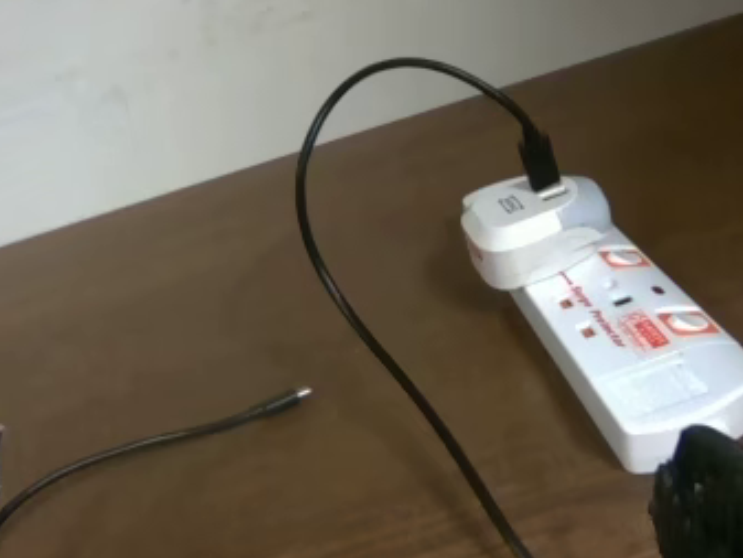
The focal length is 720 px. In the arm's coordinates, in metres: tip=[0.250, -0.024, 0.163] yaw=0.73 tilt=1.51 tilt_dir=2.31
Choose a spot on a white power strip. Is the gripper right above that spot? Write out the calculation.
White power strip: pixel (636, 340)
Going straight down, the gripper lands: below the picture
Error right in the picture ≈ 0.092 m
Error up in the picture ≈ 0.173 m
Picture right, in the arm's axes = (cos(yaw), sin(yaw)) = (cos(0.73), sin(0.73)) = (0.745, 0.667)
Picture up, in the arm's axes = (-sin(yaw), cos(yaw)) = (-0.667, 0.745)
Move = error right × picture right + error up × picture up = 0.092 × (0.745, 0.667) + 0.173 × (-0.667, 0.745) = (-0.047, 0.190) m
Goal = tip + move = (0.250, -0.024) + (-0.047, 0.190) = (0.203, 0.166) m
Length of the move = √((-0.047)² + 0.190²) = 0.196 m
Lined up (within 0.02 m)? 0.196 ≥ 0.02, so no
